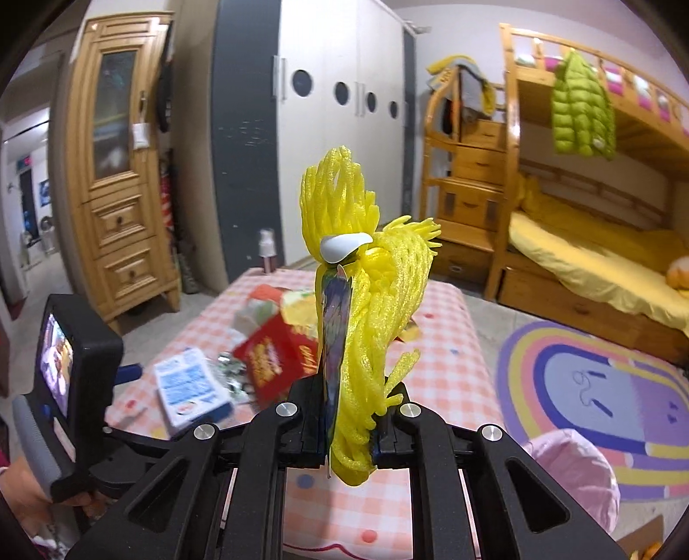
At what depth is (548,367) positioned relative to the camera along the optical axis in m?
0.791

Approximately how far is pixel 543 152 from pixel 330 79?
199.3 cm

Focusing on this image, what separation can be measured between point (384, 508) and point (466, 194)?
1.653 metres

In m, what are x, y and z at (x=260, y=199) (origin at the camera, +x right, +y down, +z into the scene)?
(-0.415, -0.402, 1.238)

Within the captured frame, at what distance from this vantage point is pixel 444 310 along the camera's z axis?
1.396ft

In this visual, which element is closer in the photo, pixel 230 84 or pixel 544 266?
pixel 230 84

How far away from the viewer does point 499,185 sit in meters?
1.601

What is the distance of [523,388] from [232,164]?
57.84 inches

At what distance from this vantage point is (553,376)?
0.744 meters

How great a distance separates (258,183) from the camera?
3.924ft

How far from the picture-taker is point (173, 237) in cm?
126.2

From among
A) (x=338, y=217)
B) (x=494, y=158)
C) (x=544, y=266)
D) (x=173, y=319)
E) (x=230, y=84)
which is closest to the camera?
(x=338, y=217)

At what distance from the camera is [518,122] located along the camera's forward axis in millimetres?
936

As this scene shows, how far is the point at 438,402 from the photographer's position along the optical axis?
0.837 ft

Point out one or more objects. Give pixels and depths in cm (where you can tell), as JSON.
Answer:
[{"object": "yellow foam fruit net", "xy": [370, 293]}, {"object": "bunk bed", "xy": [595, 241]}, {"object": "pink bag", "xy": [574, 475]}, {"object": "flat printed wrapper", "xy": [334, 319], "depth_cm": 7.4}]

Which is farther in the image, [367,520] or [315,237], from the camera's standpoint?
[367,520]

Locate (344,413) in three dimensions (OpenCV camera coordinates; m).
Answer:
(0.000, 0.039, 0.071)

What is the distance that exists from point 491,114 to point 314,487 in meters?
2.520
